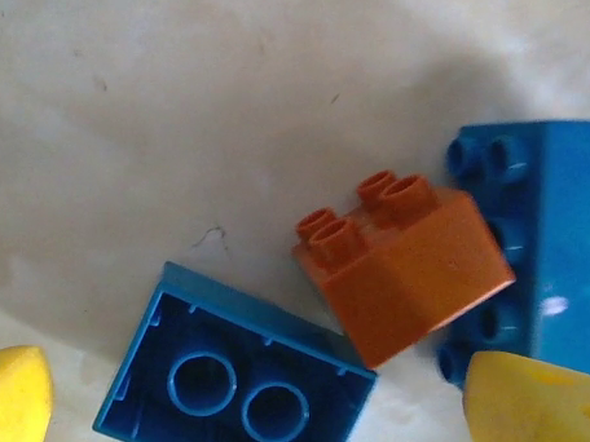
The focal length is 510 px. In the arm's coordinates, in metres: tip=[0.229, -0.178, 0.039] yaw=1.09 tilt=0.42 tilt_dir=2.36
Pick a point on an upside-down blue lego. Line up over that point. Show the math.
Upside-down blue lego: pixel (238, 387)
Going straight down, the gripper lands at: (251, 355)
Offset right in the image: about -0.002 m
Offset up in the image: about -0.007 m
Image right, in the arm's axes = (cos(yaw), sin(yaw)) = (cos(1.09), sin(1.09)) = (0.462, 0.887)
Image up, in the arm's axes = (-sin(yaw), cos(yaw)) = (-0.887, 0.462)
Move = offset right * image right + offset up * image up = -0.002 * (0.462, 0.887) + (-0.007) * (-0.887, 0.462) = (0.005, -0.005) m
Goal = tip + move = (0.229, -0.178) + (0.005, -0.005) = (0.234, -0.183) m
Distance to move = sqrt(0.005^2 + (-0.005)^2) = 0.007 m
Lined up before moving (within 0.02 m)? 0.007 < 0.02, so yes
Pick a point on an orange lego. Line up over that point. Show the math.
Orange lego: pixel (404, 263)
Going straight down, the gripper lands at: (251, 355)
Offset right in the image: about 0.026 m
Offset up in the image: about 0.022 m
Image right, in the arm's axes = (cos(yaw), sin(yaw)) = (cos(1.09), sin(1.09)) = (0.462, 0.887)
Image up, in the arm's axes = (-sin(yaw), cos(yaw)) = (-0.887, 0.462)
Move = offset right * image right + offset up * image up = 0.026 * (0.462, 0.887) + 0.022 * (-0.887, 0.462) = (-0.008, 0.033) m
Goal = tip + move = (0.229, -0.178) + (-0.008, 0.033) = (0.221, -0.145) m
Distance to move = sqrt((-0.008)^2 + 0.033^2) = 0.034 m
Lined up before moving (within 0.02 m)? 0.034 >= 0.02, so no
